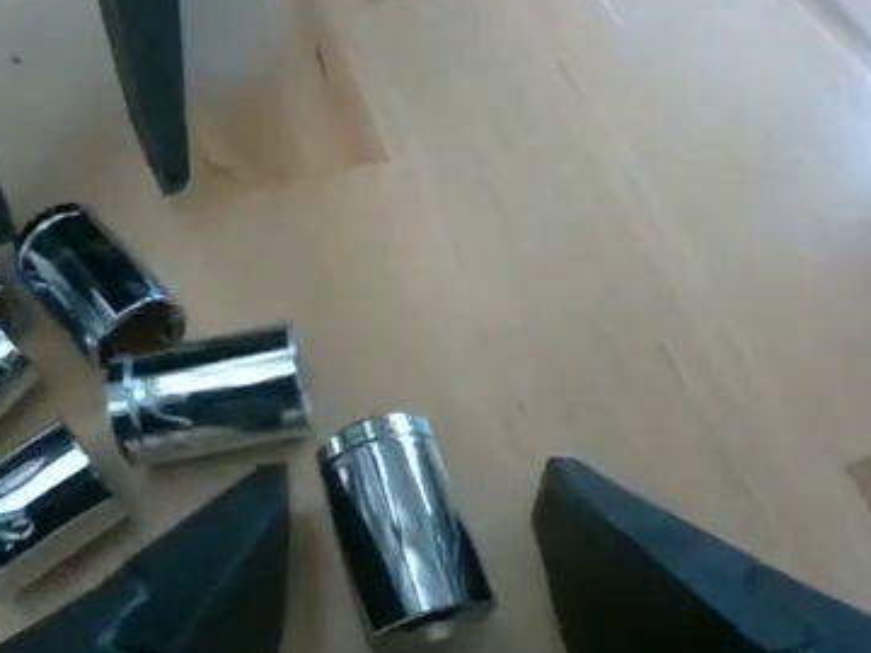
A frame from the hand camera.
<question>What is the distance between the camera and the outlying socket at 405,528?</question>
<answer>10cm</answer>
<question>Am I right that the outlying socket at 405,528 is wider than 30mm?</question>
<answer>No</answer>
